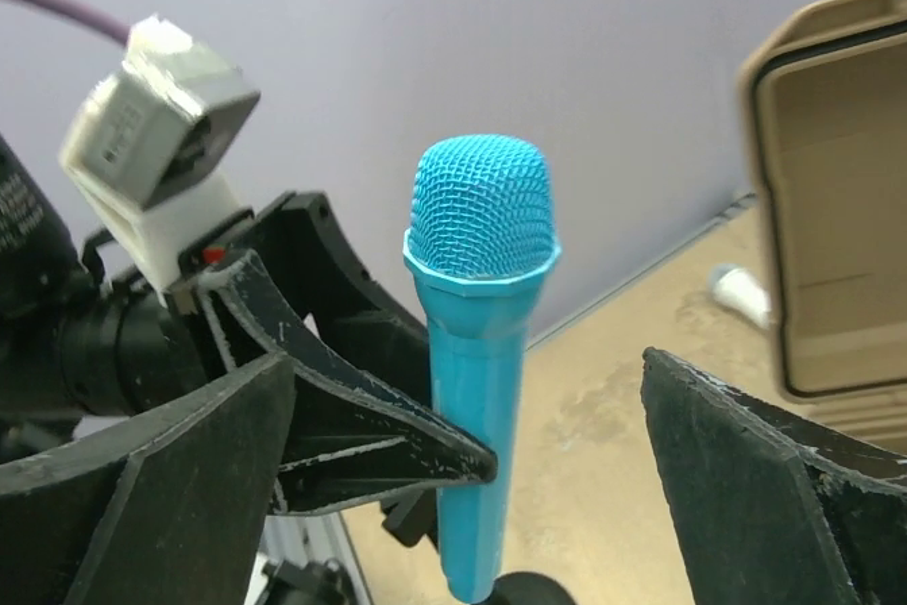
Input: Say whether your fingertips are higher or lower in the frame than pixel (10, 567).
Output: higher
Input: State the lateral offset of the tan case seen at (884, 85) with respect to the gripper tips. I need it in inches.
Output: right: 8.4 inches
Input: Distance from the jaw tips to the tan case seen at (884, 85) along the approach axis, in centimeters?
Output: about 19.4 centimeters
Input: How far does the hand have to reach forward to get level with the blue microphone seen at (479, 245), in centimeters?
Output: about 4.3 centimeters
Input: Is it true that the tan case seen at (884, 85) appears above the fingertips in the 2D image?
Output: yes
